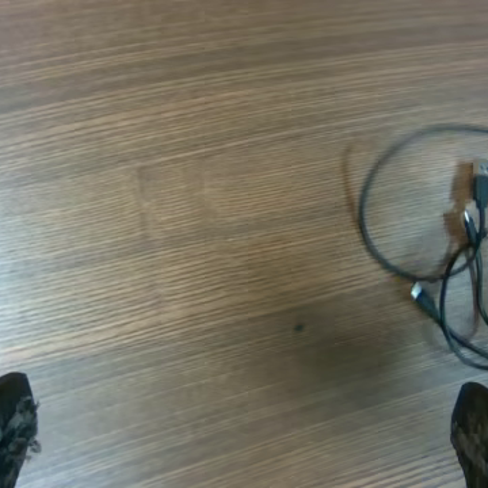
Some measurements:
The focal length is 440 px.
Query: How far past the fingertips, in the pointing direction, is the small plug at (481, 170) in inches? Return JSON.
Result: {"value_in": 9.1}
Query: Which way is the small plug at (481, 170), left or right of the gripper jaws? Return JSON.
Result: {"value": "right"}
